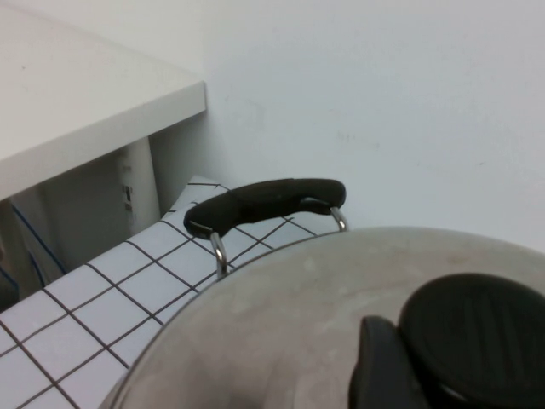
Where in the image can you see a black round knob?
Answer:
(477, 329)
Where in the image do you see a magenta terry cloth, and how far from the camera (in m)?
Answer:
This photo doesn't show any magenta terry cloth.
